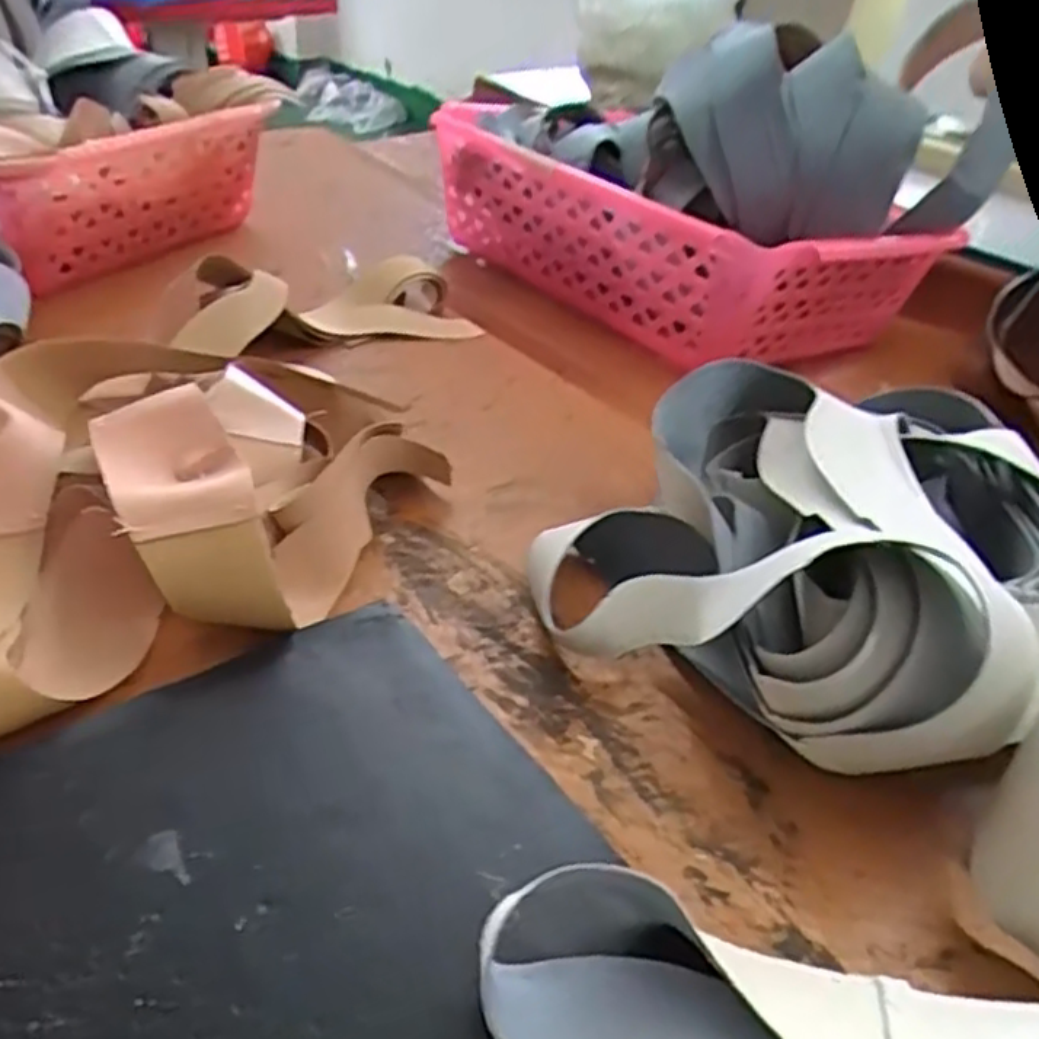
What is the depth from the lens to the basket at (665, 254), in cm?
80.9
